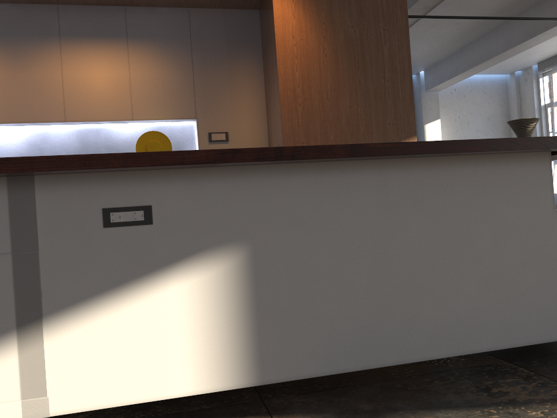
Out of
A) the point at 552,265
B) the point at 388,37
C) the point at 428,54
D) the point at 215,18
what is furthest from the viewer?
the point at 428,54

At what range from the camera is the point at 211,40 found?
15.8ft

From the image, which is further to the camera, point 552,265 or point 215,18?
point 215,18

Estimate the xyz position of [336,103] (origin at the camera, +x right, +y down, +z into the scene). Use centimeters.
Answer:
(44, -80, 443)

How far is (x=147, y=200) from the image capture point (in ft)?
6.87

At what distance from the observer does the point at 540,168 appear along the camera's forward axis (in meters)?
2.40

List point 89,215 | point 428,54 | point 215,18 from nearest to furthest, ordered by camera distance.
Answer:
point 89,215, point 215,18, point 428,54

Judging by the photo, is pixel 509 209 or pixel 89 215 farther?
pixel 509 209

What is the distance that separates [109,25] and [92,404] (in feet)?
11.2

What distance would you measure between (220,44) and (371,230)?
121 inches

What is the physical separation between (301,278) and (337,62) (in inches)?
104

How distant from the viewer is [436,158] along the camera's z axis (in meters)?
2.31

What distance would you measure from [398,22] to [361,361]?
3.15 meters

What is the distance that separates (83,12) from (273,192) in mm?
3208

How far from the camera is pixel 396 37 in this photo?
4.53 meters

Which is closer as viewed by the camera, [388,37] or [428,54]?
[388,37]

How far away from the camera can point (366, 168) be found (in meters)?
2.25

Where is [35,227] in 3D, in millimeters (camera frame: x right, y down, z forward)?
(-804, 63, 2023)

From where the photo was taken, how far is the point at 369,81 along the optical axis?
448cm

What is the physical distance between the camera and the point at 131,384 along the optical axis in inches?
81.5

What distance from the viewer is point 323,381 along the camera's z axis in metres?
2.50

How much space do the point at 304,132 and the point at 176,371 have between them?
8.54ft

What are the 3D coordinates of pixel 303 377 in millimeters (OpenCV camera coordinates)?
(94, 627, 2185)
